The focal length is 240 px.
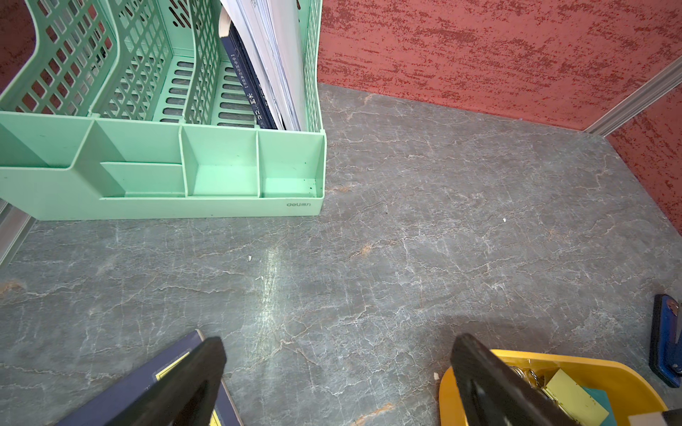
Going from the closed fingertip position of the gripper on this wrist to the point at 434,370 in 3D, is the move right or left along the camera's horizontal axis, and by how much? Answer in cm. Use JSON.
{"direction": "right", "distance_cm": 11.5}

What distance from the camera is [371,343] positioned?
0.28 metres

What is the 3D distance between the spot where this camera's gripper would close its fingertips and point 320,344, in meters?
0.20

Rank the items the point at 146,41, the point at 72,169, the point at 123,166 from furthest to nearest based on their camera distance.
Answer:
the point at 146,41, the point at 123,166, the point at 72,169

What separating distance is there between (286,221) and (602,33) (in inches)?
28.39

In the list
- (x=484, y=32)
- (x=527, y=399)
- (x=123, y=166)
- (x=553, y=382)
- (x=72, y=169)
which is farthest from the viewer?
(x=484, y=32)

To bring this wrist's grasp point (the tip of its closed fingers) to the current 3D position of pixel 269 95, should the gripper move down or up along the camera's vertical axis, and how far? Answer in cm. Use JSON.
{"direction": "up", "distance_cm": 17.0}

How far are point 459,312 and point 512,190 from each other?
0.28 m

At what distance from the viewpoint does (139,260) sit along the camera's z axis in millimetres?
273

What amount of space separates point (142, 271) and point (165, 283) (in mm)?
30

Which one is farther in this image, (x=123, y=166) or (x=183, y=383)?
(x=123, y=166)

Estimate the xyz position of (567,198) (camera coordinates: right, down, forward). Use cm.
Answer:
(48.0, -2.5, 49.8)

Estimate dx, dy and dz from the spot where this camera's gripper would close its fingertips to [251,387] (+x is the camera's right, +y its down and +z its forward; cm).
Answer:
(-8.8, 11.6, 14.5)

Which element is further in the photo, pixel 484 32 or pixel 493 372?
pixel 484 32

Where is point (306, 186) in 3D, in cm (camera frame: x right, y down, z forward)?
(-4.9, -3.5, 36.8)

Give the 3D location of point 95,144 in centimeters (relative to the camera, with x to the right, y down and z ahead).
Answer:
(-24.9, -6.3, 24.4)

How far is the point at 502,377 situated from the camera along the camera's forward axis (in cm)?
7.0

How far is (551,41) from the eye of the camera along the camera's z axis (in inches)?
19.22

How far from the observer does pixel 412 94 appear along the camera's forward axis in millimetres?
569

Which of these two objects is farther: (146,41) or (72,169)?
(146,41)

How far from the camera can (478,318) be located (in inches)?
12.91

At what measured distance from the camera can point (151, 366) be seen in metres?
0.22

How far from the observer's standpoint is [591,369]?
279mm

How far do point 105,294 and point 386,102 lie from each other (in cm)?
53.7

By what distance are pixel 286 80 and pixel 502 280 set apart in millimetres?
407

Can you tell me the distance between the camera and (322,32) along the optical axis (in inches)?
17.76

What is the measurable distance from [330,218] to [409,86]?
0.39m
